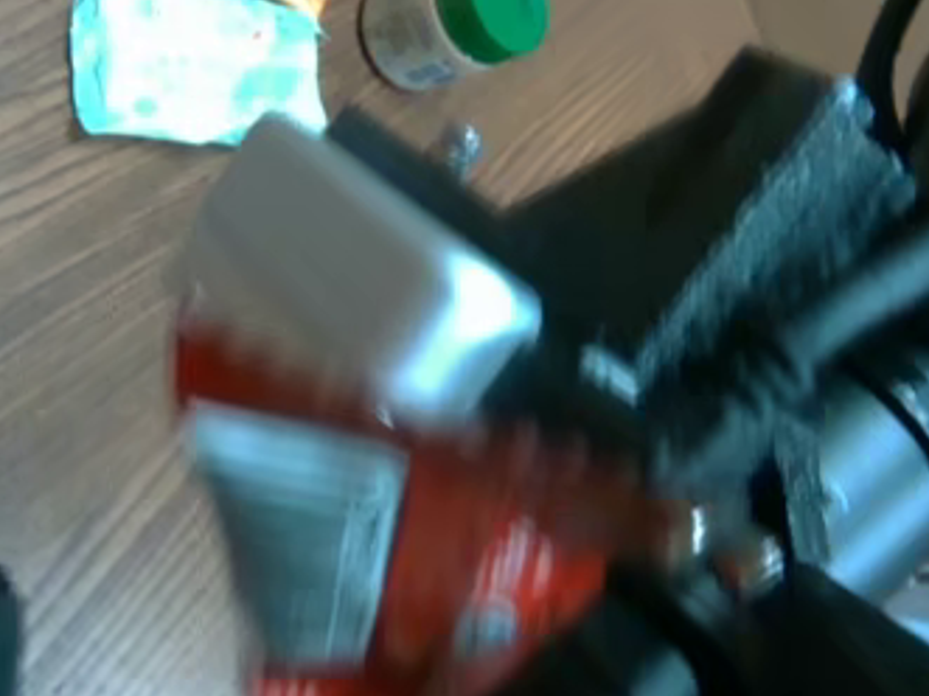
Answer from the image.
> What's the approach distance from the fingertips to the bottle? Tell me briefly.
Estimated 41.2 centimetres.
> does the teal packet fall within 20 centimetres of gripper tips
No.
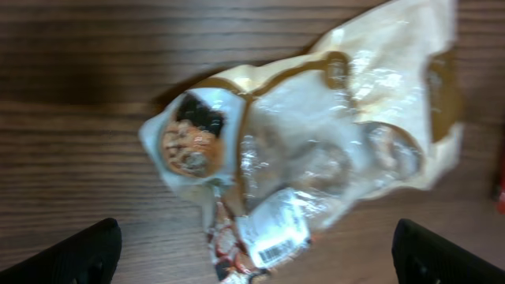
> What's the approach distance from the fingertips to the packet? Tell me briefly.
Estimated 6.7 centimetres.
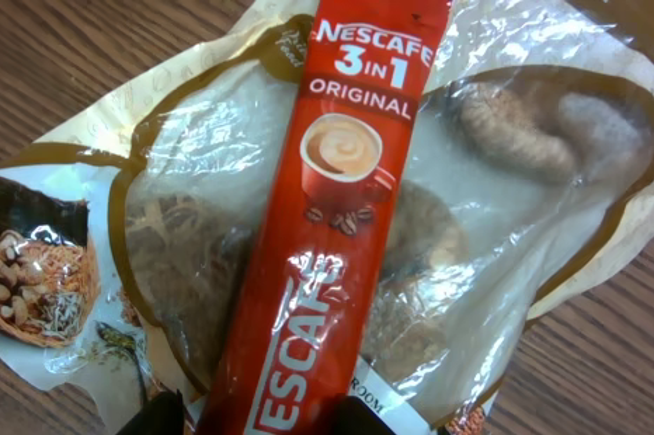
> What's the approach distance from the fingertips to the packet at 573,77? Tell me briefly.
Estimated 5.1 centimetres.
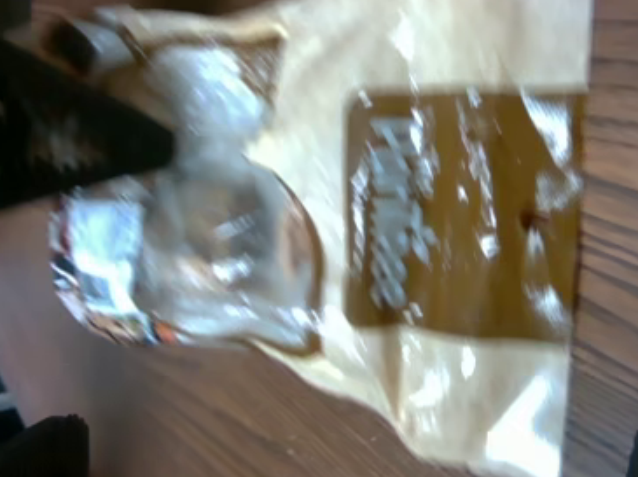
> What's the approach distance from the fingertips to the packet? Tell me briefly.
Estimated 10.8 centimetres.
